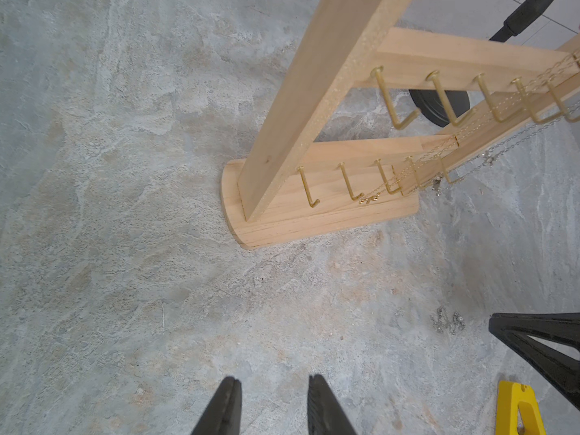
**Question:** How far off is the pale wooden stand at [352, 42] from whoever took this picture in metres? Number only.
**Answer:** 0.104

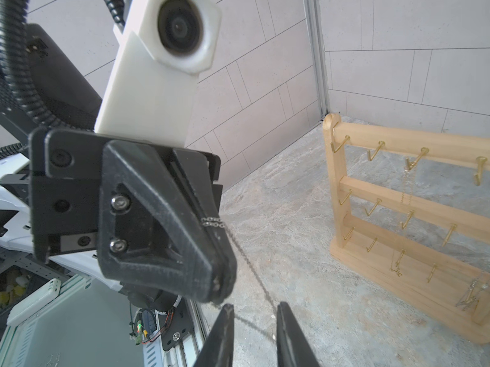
**Question:** How far off is the pale wooden jewelry display stand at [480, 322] from whoever took this picture in metres? Number only.
**Answer:** 0.289

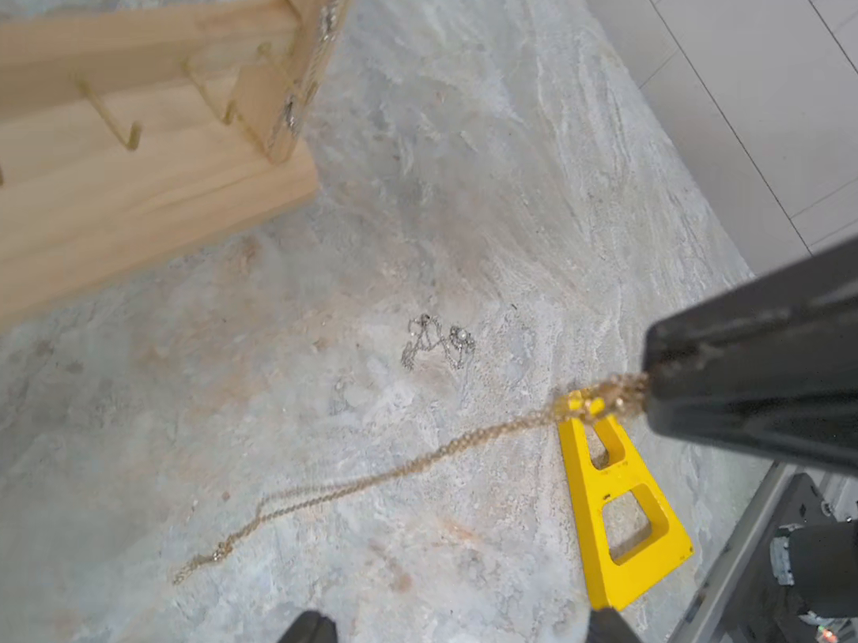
**Question:** How far off is the gold hook at [85, 89] from whoever took this picture in metres? Number only.
**Answer:** 0.188

